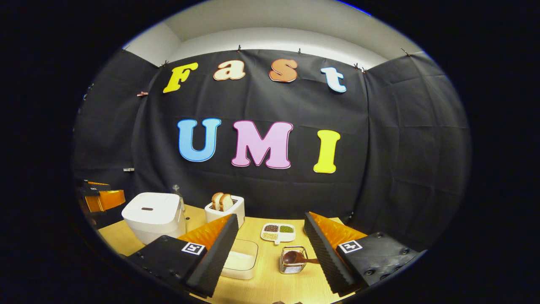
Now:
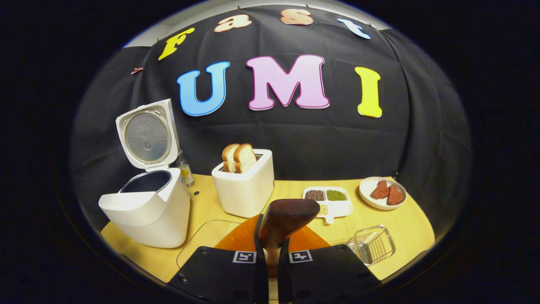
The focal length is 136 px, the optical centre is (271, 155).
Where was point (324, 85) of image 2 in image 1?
[288, 150]
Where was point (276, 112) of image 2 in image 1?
[250, 169]
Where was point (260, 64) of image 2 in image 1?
[243, 128]
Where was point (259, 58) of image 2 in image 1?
[243, 121]
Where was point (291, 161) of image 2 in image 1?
[258, 204]
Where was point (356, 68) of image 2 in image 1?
[319, 132]
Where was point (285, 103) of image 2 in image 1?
[257, 163]
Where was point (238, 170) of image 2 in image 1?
[221, 209]
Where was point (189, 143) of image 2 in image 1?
[183, 180]
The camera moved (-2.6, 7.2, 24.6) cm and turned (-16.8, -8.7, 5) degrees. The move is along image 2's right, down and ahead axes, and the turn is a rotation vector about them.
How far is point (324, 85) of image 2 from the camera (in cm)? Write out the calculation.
In image 1: (288, 150)
Lens distortion: too large to triangulate
Depth: about 49.6 cm
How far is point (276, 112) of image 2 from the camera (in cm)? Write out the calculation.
In image 1: (250, 169)
Lens distortion: too large to triangulate
Depth: about 56.7 cm
